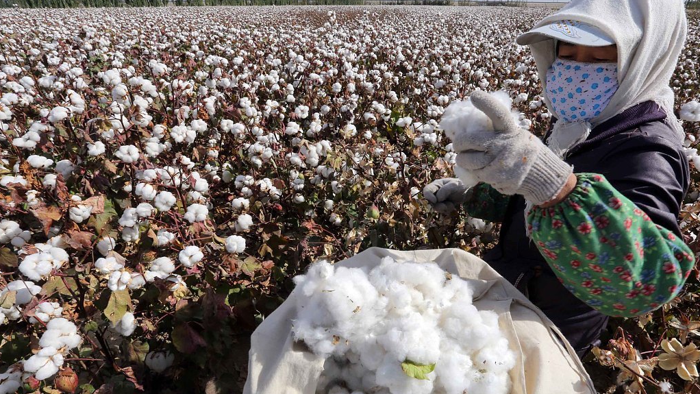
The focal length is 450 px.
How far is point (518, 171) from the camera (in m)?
0.685
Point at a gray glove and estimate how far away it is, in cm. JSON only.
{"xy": [510, 156], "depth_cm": 68.2}
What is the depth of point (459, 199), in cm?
118.0
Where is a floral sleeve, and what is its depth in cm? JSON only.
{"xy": [609, 249], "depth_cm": 68.8}
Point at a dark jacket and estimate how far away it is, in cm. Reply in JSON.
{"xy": [632, 175], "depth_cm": 77.7}
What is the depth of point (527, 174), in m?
0.692
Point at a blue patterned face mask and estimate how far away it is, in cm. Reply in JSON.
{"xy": [581, 88], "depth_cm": 89.6}
